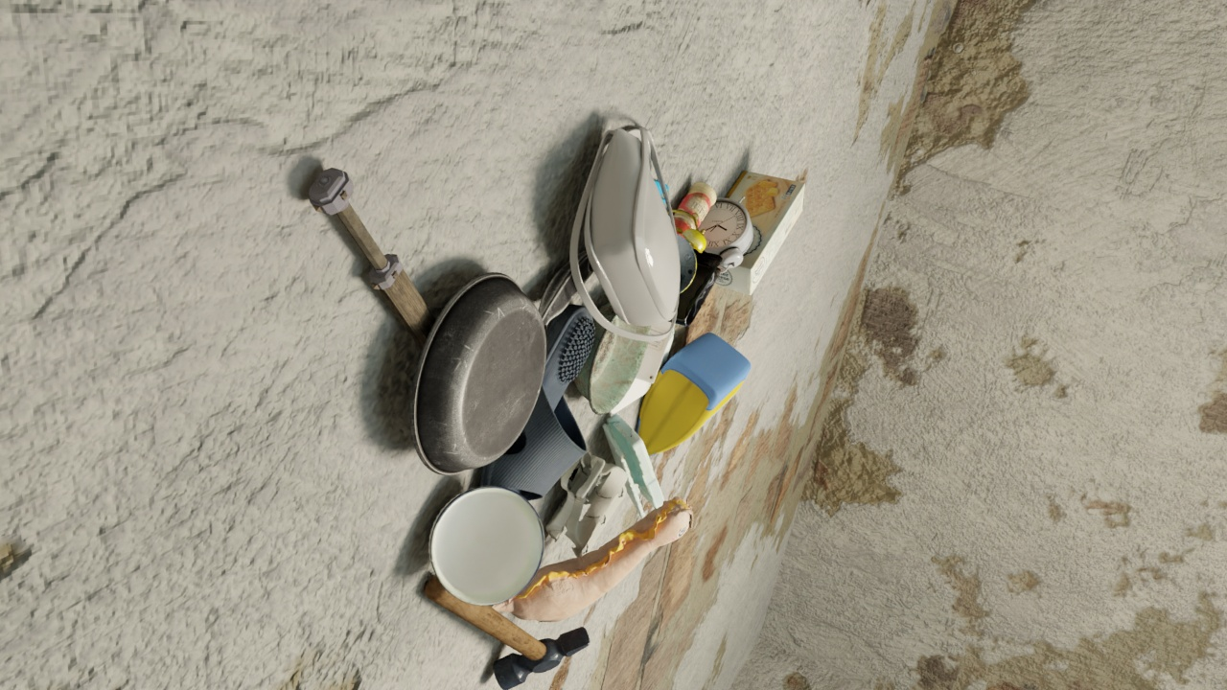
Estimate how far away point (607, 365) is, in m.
1.072
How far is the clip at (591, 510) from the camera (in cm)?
116.3
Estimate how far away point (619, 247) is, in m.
0.919
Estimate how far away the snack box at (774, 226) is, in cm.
133.5
